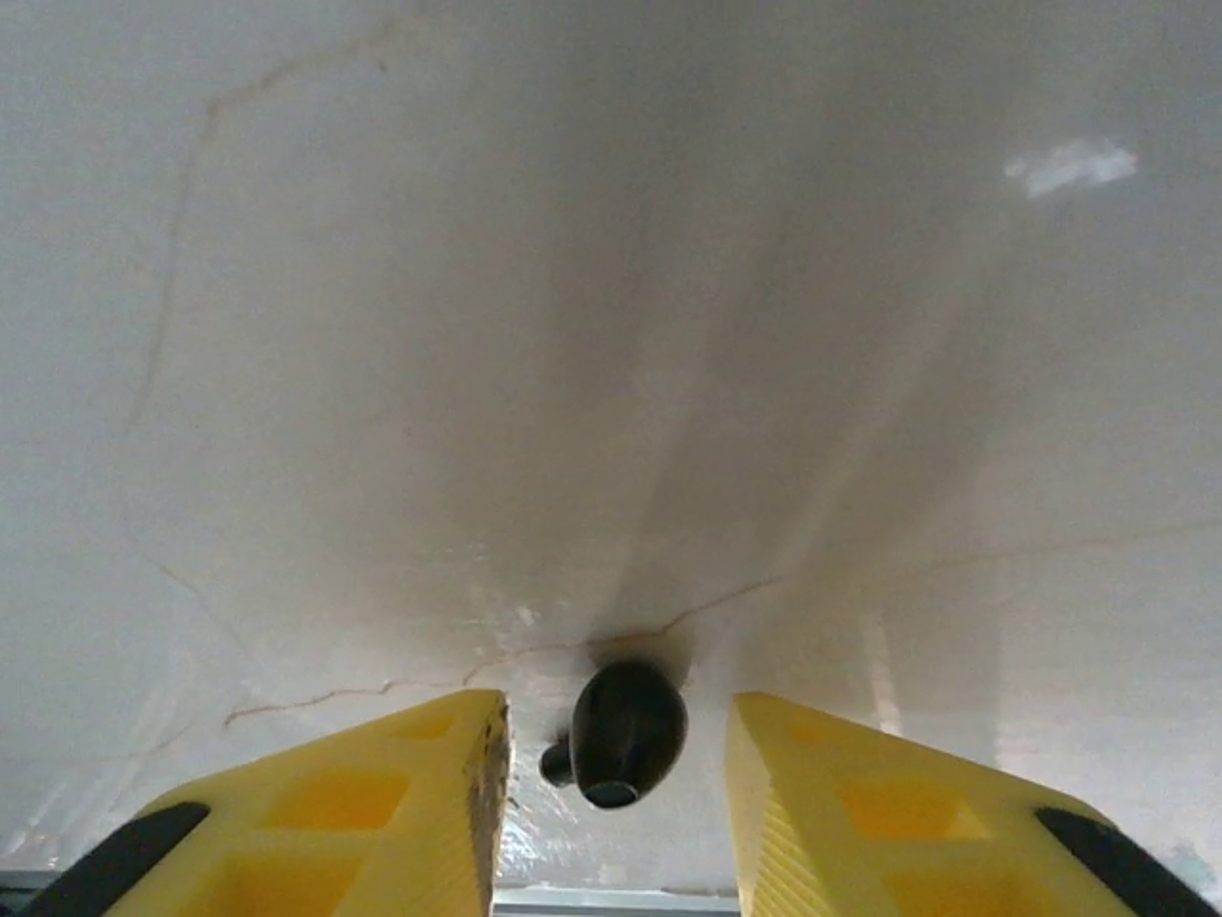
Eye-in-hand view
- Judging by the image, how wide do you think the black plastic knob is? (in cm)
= 1.3
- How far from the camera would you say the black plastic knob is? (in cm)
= 8.7
